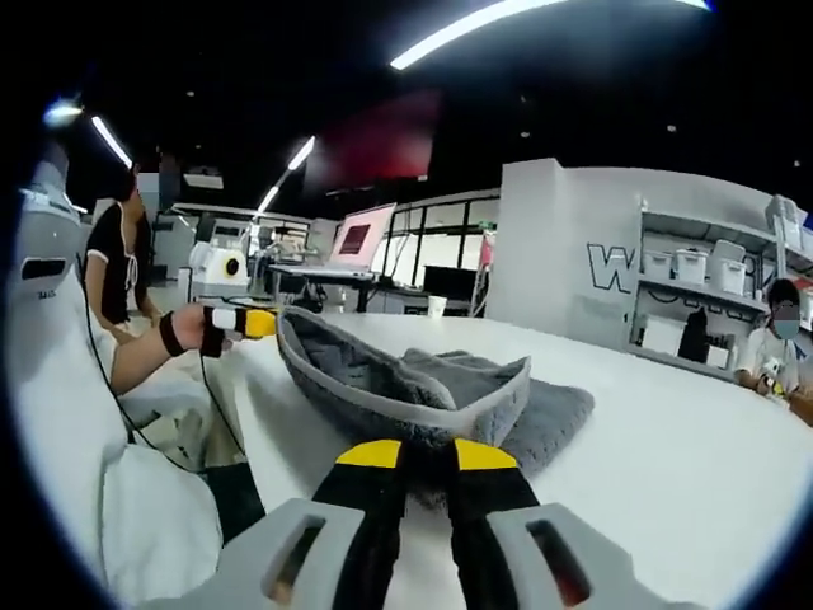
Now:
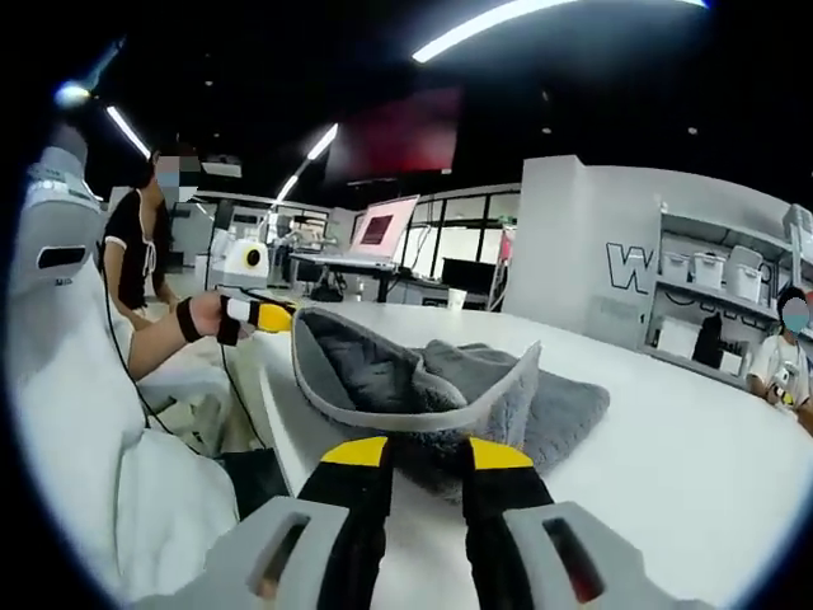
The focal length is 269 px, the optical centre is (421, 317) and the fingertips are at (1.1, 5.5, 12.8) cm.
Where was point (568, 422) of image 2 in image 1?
[549, 428]
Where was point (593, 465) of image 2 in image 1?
[578, 469]
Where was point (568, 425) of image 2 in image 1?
[549, 431]
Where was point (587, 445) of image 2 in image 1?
[570, 450]
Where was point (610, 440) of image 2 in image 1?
[595, 441]
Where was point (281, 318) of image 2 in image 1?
[267, 322]
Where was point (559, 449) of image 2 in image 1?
[537, 458]
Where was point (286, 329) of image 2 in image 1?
[271, 333]
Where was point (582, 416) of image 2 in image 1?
[564, 421]
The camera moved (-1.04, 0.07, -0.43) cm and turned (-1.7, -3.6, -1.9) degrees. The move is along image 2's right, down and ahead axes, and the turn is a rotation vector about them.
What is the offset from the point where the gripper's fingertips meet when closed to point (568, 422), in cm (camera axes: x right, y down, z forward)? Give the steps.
In image 1: (549, 428)
Lens distortion: too large to triangulate
Depth ≈ 21.6 cm
Right of the camera ≈ 14.1 cm
Down from the camera ≈ 10.1 cm
From the fingertips = (right, down, depth) - fingertips = (14.1, 10.1, 21.6) - (1.1, 5.5, 12.8) = (13.0, 4.6, 8.8) cm
If I closed now, would that point be between the fingertips? no
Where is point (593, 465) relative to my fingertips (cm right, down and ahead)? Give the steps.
In image 1: (578, 469)
Lens distortion: too large to triangulate
Depth ≈ 16.7 cm
Right of the camera ≈ 14.6 cm
Down from the camera ≈ 12.6 cm
From the fingertips = (right, down, depth) - fingertips = (14.6, 12.6, 16.7) - (1.1, 5.5, 12.8) = (13.5, 7.1, 3.9) cm
If I closed now, would that point be between the fingertips? no
